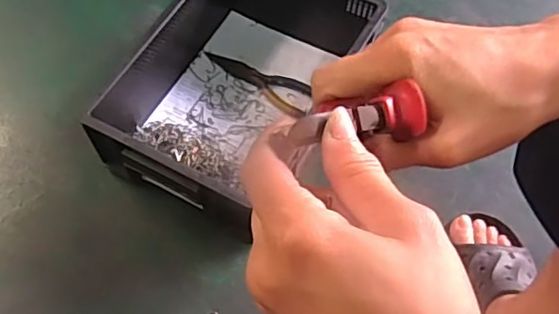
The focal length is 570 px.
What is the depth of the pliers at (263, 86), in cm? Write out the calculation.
Opposite edges: (213, 52), (305, 97)
Actual span across the line of sight ≈ 14.5 cm
Span in pixels = √((305 − 213)² + (97 − 52)²) = 102 px
Depth = focal length × actual span / span in pixels = 570 × 14.5 / 102 = 81.0 cm
